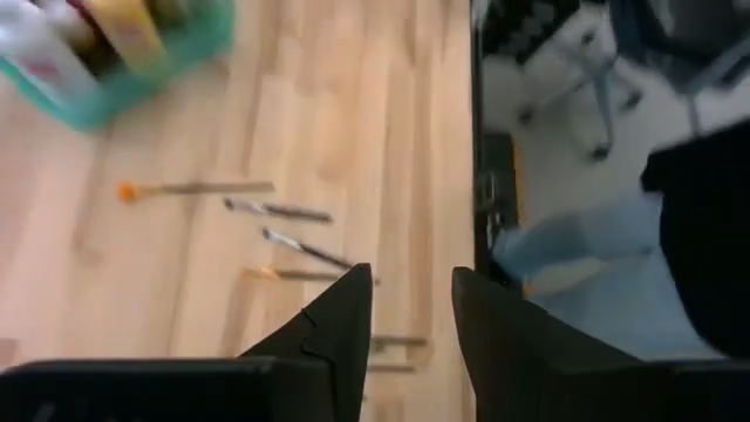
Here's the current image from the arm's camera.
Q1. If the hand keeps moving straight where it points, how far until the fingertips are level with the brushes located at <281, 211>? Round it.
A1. Roughly 14 in

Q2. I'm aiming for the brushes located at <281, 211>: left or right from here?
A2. Left

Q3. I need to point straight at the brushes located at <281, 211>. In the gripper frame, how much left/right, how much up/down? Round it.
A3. 5 in left / 4 in down

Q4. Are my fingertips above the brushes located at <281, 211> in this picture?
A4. No

